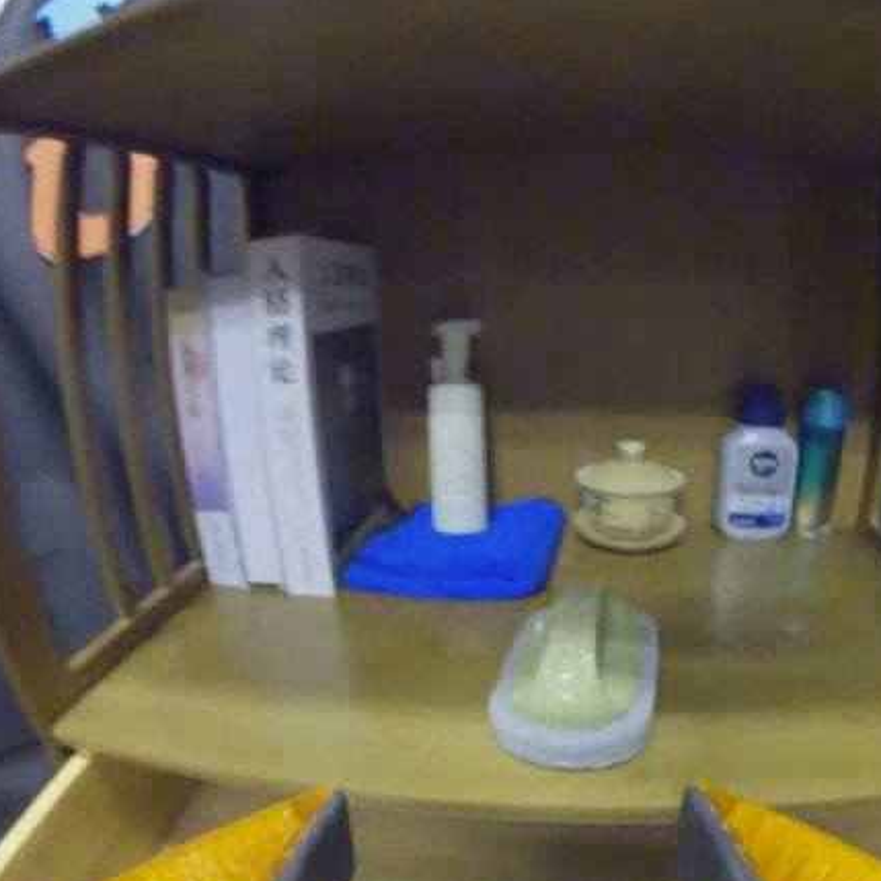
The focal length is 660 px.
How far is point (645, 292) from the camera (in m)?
0.48
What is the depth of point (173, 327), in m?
0.36
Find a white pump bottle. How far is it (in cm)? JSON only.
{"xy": [454, 395], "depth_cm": 48.5}
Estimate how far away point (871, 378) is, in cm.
48.9
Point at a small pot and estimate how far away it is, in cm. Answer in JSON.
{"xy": [627, 483], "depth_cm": 47.7}
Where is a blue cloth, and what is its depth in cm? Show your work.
Position in the image: (426, 565)
Edge pixels: (360, 549), (557, 549)
Apparent size = 557 - 360 = 197 px
True size: about 14.0 cm
Distance from the camera = focal length * true size / apparent size = 660 * 14.0 / 197 = 46.9 cm
